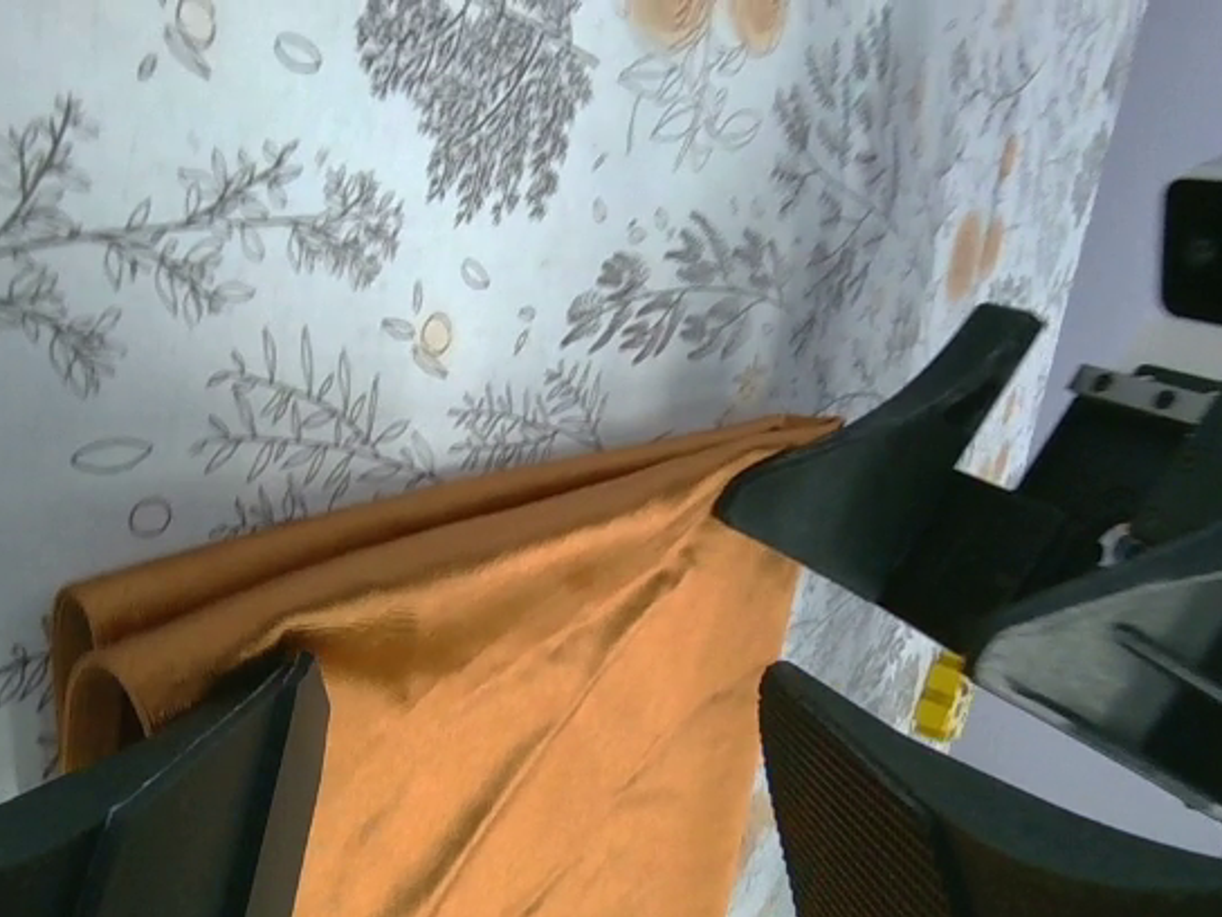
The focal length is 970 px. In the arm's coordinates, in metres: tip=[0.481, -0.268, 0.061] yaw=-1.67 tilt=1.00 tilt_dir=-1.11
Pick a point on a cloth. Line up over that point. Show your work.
Cloth: pixel (533, 612)
Where the gripper would land: (389, 613)
Offset right in the picture ≈ 0.047 m
Offset up in the picture ≈ -0.020 m
Picture right, in the arm's axes = (cos(yaw), sin(yaw)) = (cos(-1.67), sin(-1.67)) = (-0.099, -0.995)
Picture up, in the arm's axes = (-sin(yaw), cos(yaw)) = (0.995, -0.099)
Move = offset right × picture right + offset up × picture up = 0.047 × (-0.099, -0.995) + (-0.020) × (0.995, -0.099) = (-0.025, -0.045) m
Target = tip + move = (0.481, -0.268) + (-0.025, -0.045) = (0.456, -0.313) m
Length of the move = √((-0.025)² + (-0.045)²) = 0.051 m
Lined up already (within 0.02 m)? 0.051 ≥ 0.02, so no
